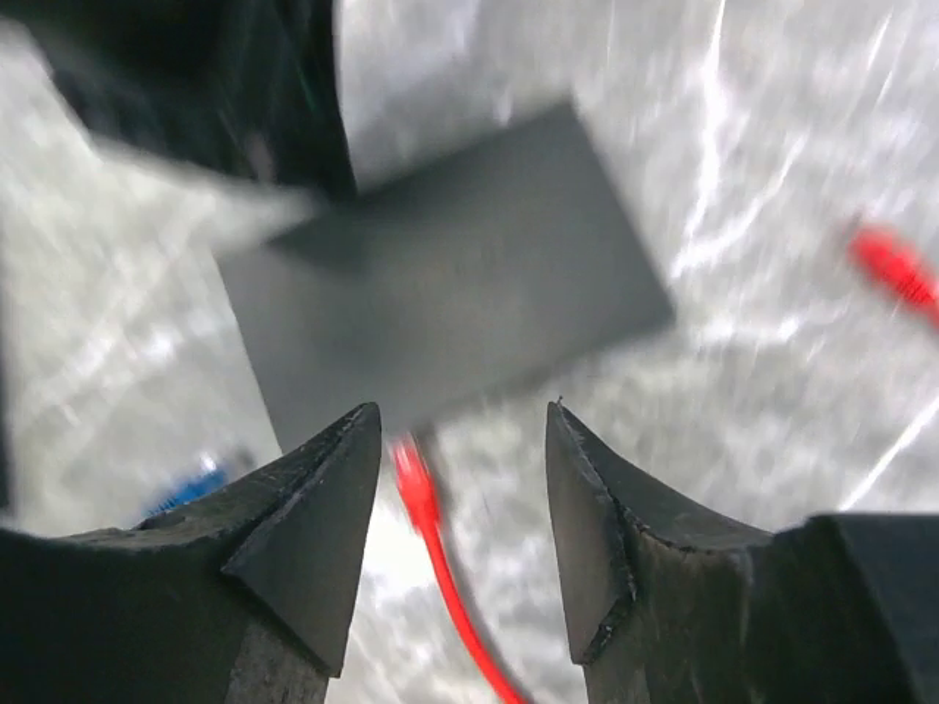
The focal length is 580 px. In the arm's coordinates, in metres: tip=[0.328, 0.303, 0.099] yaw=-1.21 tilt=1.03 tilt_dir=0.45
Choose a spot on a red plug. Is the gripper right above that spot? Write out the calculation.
Red plug: at (888, 260)
Spot straight below the gripper: (503, 425)
Error right in the picture ≈ 0.153 m
Error up in the picture ≈ 0.064 m
Picture right, in the arm's axes = (cos(yaw), sin(yaw)) = (cos(-1.21), sin(-1.21)) = (0.353, -0.936)
Picture up, in the arm's axes = (-sin(yaw), cos(yaw)) = (0.936, 0.353)
Move = error right * picture right + error up * picture up = 0.153 * (0.353, -0.936) + 0.064 * (0.936, 0.353) = (0.114, -0.121) m
New position = tip + move = (0.328, 0.303) + (0.114, -0.121) = (0.442, 0.182) m
Length of the move = sqrt(0.114^2 + (-0.121)^2) = 0.166 m
Lined up (within 0.02 m)? 0.166 >= 0.02, so no
